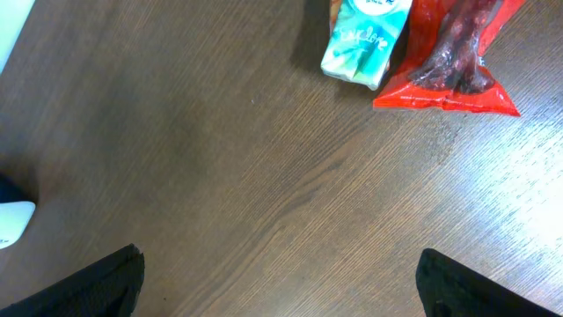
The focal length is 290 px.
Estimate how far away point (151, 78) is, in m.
0.34
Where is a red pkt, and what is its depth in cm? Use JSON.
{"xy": [442, 78], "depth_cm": 22.2}
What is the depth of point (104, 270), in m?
0.07
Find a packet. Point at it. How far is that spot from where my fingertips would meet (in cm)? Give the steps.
Where the fingertips would meet: at (278, 262), depth ≈ 9.5 cm
Packet: at (370, 18), depth ≈ 23.2 cm
Ahead = object depth - fingertip depth = 23.2 - 9.5 = 13.7 cm
Right of the fingertips ≈ 7.5 cm
Down from the fingertips ≈ -14.8 cm
Total distance = √(ahead² + right² + down²) = √(13.7² + 7.5² + (-14.8)²) = 21.5 cm
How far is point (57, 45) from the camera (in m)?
0.36
